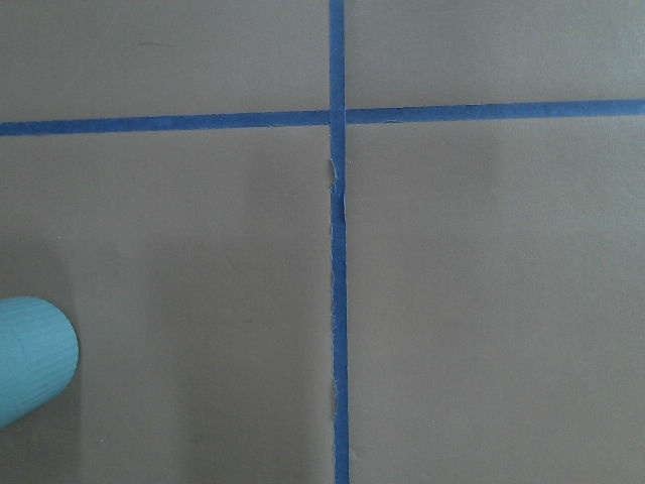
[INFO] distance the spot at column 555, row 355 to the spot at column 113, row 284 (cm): 30.6
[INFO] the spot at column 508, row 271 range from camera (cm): 31.0
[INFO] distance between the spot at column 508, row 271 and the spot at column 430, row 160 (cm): 9.0
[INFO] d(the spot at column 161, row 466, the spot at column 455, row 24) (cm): 36.4
